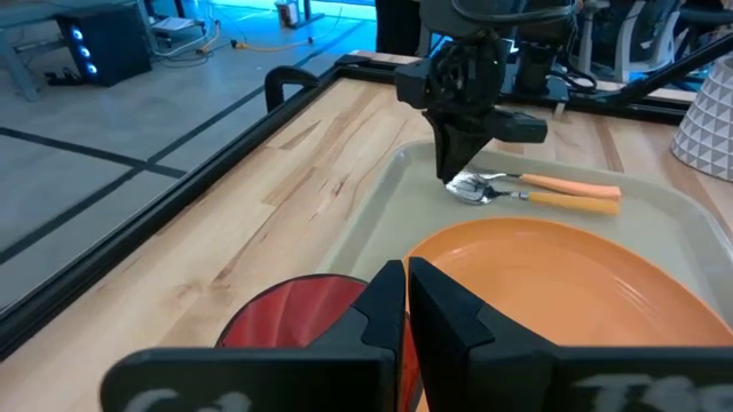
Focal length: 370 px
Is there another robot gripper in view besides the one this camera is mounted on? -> Yes, a second black gripper is visible over the tray.
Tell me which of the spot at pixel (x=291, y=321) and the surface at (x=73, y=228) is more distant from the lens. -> That's the surface at (x=73, y=228).
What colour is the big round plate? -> Orange
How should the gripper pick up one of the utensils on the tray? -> Grip it gently around the middle of its handle and lift it straight up.
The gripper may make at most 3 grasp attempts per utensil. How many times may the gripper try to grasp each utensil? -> 3 attempts
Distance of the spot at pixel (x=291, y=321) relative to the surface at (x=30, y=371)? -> Roughly 235 mm in a straight line.
